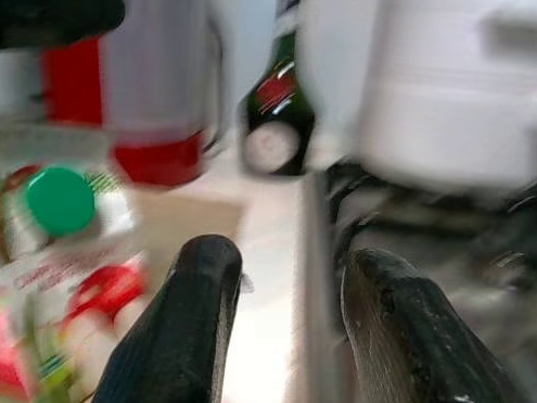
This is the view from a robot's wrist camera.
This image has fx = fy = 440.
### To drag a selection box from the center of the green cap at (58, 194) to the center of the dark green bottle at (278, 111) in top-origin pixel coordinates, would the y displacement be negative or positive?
Negative.

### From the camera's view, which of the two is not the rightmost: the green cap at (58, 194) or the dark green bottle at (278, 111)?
The green cap.

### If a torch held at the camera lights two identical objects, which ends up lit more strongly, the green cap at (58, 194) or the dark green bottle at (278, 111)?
The green cap.

